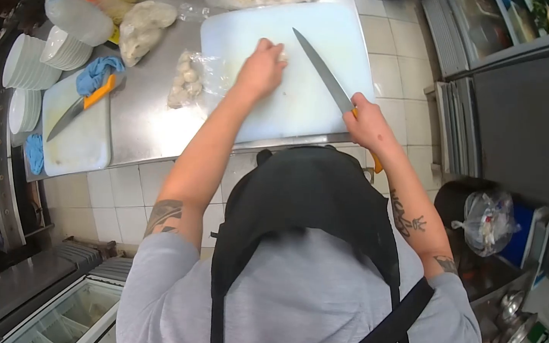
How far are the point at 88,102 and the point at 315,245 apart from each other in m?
0.700

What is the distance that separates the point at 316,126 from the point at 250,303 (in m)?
0.415

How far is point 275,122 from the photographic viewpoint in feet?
1.683

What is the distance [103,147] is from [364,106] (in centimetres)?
65.8

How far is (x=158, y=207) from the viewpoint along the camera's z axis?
30.5 cm

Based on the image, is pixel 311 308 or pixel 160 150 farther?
pixel 160 150

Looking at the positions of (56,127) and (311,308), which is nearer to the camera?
(311,308)

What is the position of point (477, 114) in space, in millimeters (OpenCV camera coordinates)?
(966, -290, 786)

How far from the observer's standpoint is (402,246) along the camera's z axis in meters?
0.230

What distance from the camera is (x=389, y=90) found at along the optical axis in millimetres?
1277

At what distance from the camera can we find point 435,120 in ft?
3.774

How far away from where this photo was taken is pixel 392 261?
20.8 centimetres

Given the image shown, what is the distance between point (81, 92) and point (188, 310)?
2.234 feet

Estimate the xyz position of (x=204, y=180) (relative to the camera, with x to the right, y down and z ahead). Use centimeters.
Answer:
(-11.0, 1.3, 35.7)

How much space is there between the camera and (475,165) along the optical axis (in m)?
0.864

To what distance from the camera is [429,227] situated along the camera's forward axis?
33.3cm

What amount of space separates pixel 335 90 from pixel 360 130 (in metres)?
0.128

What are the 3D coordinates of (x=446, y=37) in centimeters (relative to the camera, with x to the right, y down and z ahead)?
(96.0, -76.5, 89.1)

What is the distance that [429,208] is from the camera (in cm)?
34.7

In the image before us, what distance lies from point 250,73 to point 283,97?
0.398 ft
